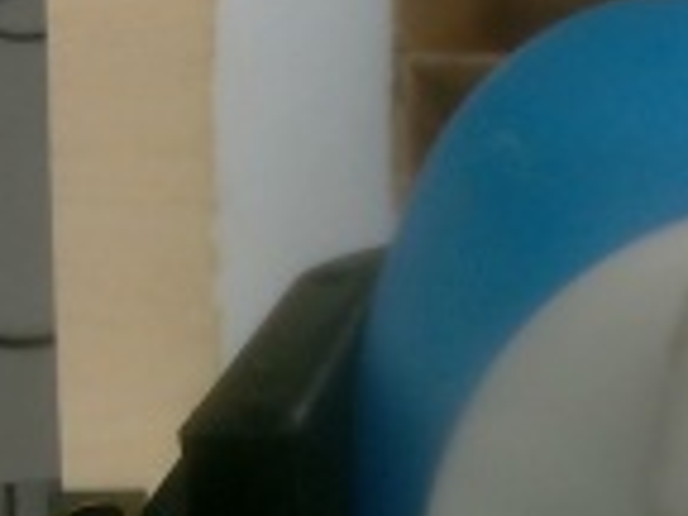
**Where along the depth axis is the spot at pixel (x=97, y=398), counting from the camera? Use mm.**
It's 476 mm away.

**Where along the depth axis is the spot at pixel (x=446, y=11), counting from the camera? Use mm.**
It's 287 mm away.

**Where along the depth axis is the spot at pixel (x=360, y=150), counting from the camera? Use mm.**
It's 423 mm away.

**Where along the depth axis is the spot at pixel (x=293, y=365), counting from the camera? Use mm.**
It's 86 mm away.

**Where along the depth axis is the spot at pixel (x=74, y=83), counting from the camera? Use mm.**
It's 485 mm away.

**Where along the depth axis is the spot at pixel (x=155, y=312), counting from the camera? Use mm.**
It's 467 mm away.

